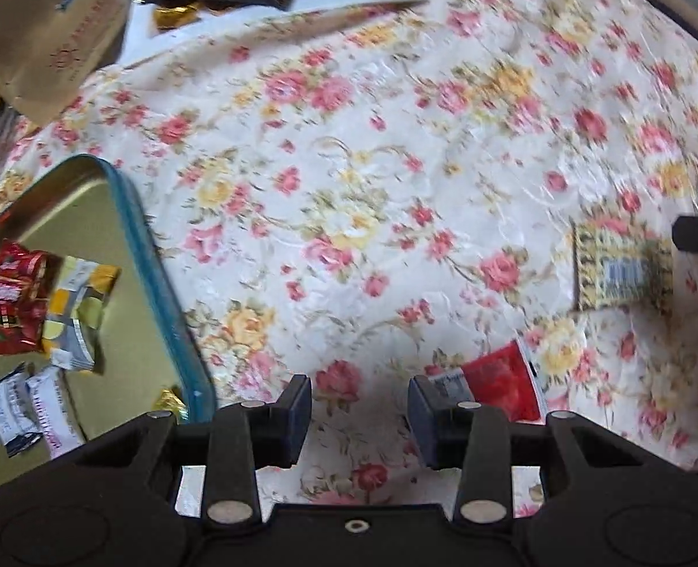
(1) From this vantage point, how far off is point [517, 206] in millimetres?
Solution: Close to 240 mm.
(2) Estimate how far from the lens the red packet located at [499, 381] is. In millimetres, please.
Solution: Roughly 223 mm from the viewpoint.
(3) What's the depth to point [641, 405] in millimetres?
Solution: That's 214 mm.
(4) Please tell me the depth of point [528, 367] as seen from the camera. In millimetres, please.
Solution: It's roughly 225 mm from the lens.
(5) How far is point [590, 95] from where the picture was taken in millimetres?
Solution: Looks like 244 mm.
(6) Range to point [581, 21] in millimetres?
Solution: Point [581, 21] sits about 252 mm away.
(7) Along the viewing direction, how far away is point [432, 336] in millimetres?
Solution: That's 234 mm.
